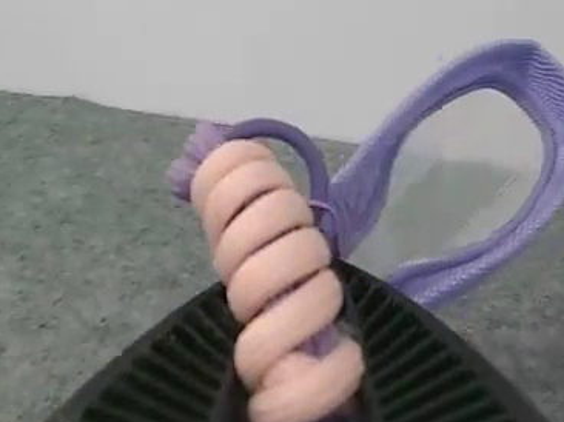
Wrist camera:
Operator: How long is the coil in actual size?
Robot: 45 mm
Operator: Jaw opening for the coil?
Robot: 16 mm
